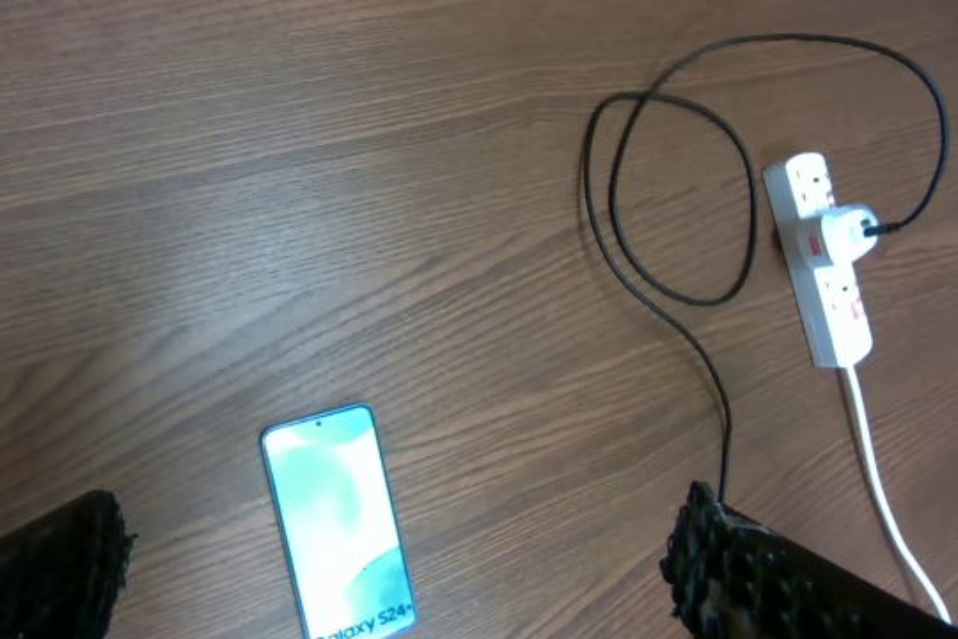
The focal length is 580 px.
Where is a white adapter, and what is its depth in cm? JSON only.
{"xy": [824, 238], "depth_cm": 50.5}
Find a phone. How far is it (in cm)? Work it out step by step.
Pixel: (327, 473)
Endpoints: (285, 540), (394, 515)
Span in pixels = √((394 - 285)² + (540 - 515)²) = 112 px
True span ≈ 7.3 cm
Depth = focal length · true span / span in pixels = 580 · 7.3 / 112 = 37.8 cm
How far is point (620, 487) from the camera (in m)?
0.474
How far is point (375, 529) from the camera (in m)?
0.388
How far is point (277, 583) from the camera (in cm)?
37.1
